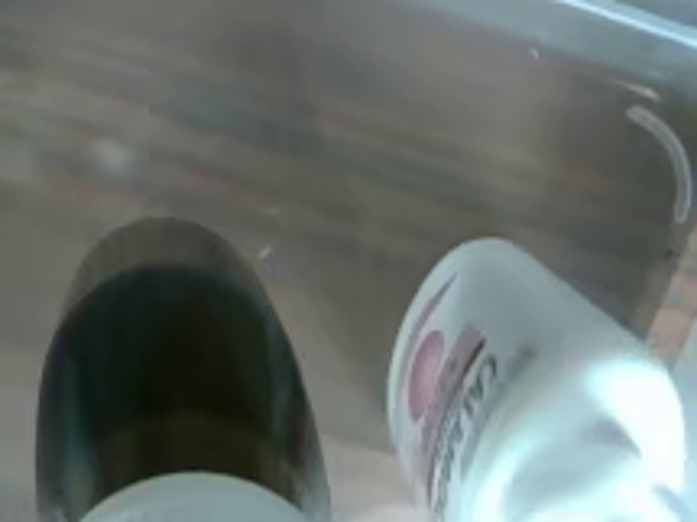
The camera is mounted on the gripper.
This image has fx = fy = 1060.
[request] Is the spot at (458,445) set back farther from the camera than the spot at (672,329)? Yes or no?
[reply] no
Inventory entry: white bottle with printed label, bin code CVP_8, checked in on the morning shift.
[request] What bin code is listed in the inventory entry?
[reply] The bin code listed is CVP_8.
[request] From the camera's point of view, which is nearer: the white bottle located at (536,445) or the spot at (166,4)?
[reply] white bottle located at (536,445)
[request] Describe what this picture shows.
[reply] A dark, rounded bottle-like object and a white bottle with pink markings are seen close up over a brownish surface, with what looks like the edge of a clear plastic container at the upper right.
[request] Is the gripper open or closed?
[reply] I can't tell, because no gripper fingers are clearly visible in the photo.
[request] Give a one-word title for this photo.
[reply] Bottles
